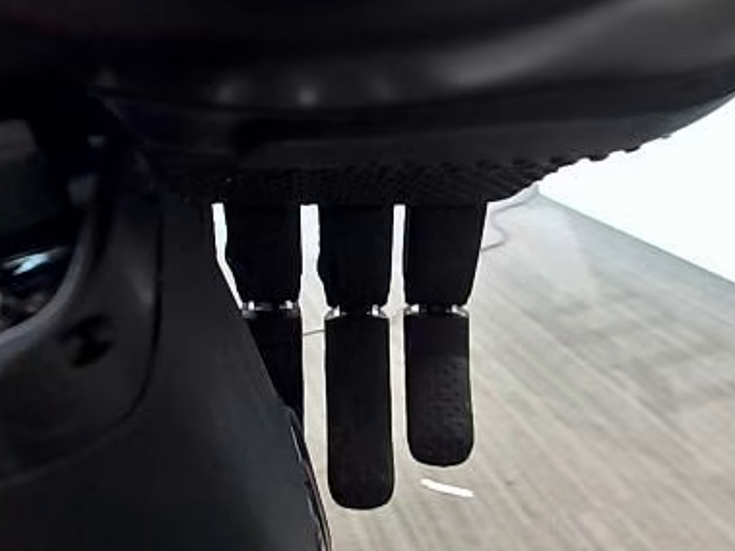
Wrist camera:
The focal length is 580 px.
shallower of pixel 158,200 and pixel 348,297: Pixel 158,200
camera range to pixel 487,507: 77.2 cm
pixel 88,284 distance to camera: 5.5 cm
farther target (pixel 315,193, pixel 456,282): Pixel 456,282
